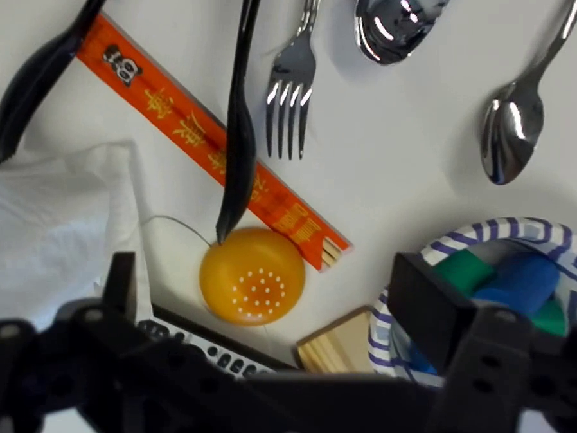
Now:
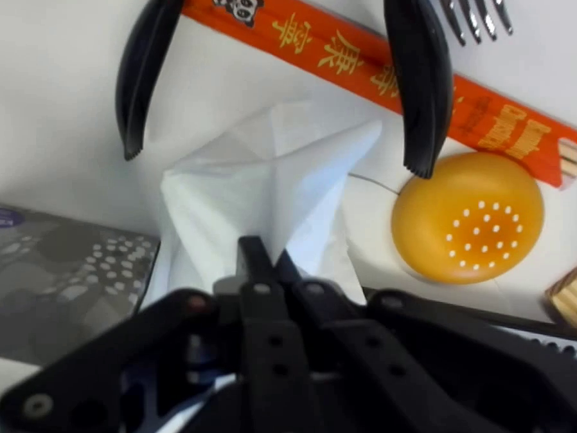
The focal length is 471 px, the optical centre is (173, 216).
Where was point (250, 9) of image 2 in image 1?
[131, 73]
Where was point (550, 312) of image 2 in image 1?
[296, 358]
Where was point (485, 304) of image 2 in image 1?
[253, 342]
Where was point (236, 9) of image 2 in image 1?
[119, 70]
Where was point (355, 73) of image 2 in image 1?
[198, 147]
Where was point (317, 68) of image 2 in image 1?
[172, 134]
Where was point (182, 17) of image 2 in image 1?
[76, 59]
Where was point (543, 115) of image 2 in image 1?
[318, 217]
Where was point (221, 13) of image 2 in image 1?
[107, 68]
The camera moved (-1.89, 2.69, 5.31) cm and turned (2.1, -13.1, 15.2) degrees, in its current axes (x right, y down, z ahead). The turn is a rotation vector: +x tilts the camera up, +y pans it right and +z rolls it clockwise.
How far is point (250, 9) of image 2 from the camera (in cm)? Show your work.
Match in image 1: (131, 73)
Lens distortion: small
Corrected for the turn = (131, 73) rotated by (-2.1, 13.1, -15.2) degrees = (204, 94)
Disparity in y = 94 - 9 = 85 px
Pixels from centre = 94 - 216 = -122 px
Depth = (focal length * move down - pixels from centre * move ahead) / disparity = (471 * 2.69 - (-122) * 5.31) / 85 = (1266.99 - (-647.82)) / 85 = 1914.81 / 85 = 22.5 cm
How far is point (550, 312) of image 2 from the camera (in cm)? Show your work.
Match in image 1: (296, 358)
Lens distortion: small
Corrected for the turn = (296, 358) rotated by (-2.1, 13.1, -15.2) degrees = (463, 336)
Disparity in x = 463 - 550 = -87 px
Pixels from centre = 463 - 173 = 290 px
Depth = (focal length * move right - pixels from centre * move ahead) / disparity = (471 * (-1.89) - 290 * 5.31) / (-87) = (-890.19 - 1539.9) / (-87) = -2430.09 / (-87) = 27.9 cm
